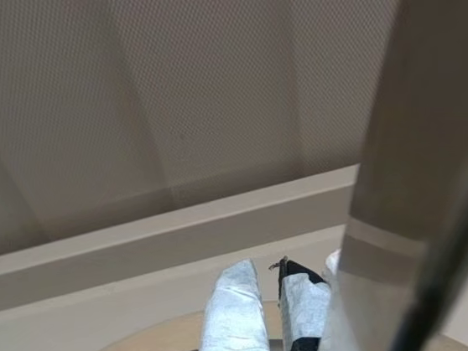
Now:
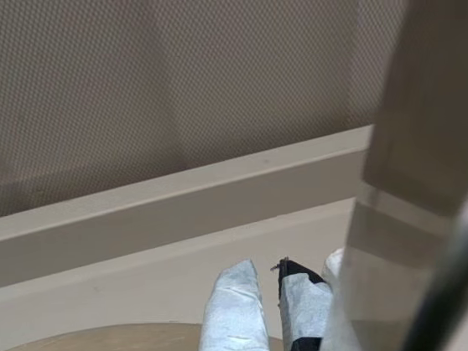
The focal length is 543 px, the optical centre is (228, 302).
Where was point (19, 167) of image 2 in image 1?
[172, 176]
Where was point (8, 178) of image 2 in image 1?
[162, 184]
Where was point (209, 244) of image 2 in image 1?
[323, 238]
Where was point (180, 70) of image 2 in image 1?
[306, 97]
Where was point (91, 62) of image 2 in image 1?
[240, 92]
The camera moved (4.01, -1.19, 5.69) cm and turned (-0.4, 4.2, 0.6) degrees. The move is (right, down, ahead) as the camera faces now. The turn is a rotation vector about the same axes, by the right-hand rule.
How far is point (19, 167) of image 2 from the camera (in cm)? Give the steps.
Match in image 1: (172, 176)
Lens distortion: small
Corrected for the turn = (172, 176) rotated by (0.4, -4.2, -0.6) degrees = (130, 171)
Shift in x = 130 - 19 = 111 px
Pixels from centre = 130 - 228 = -98 px
Depth = (focal length · move right - pixels from centre · move ahead) / shift = (543 · 4.01 - (-98) · 5.69) / 111 = (2177.43 - (-557.62)) / 111 = 2735.05 / 111 = 24.6 cm
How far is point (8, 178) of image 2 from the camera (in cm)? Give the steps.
Match in image 1: (162, 184)
Lens distortion: small
Corrected for the turn = (162, 184) rotated by (0.4, -4.2, -0.6) degrees = (120, 180)
Shift in x = 120 - 8 = 112 px
Pixels from centre = 120 - 228 = -108 px
Depth = (focal length · move right - pixels from centre · move ahead) / shift = (543 · 4.01 - (-108) · 5.69) / 112 = (2177.43 - (-614.52)) / 112 = 2791.95 / 112 = 24.9 cm
